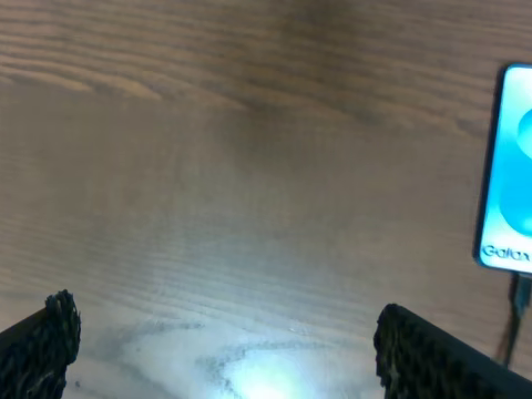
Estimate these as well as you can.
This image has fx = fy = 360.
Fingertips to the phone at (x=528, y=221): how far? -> Around 11.4 inches
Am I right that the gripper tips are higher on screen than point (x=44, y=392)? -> Yes
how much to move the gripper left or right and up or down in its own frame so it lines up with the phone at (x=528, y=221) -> Right: 9.0 inches / down: 2.4 inches
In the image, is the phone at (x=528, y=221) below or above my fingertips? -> Above
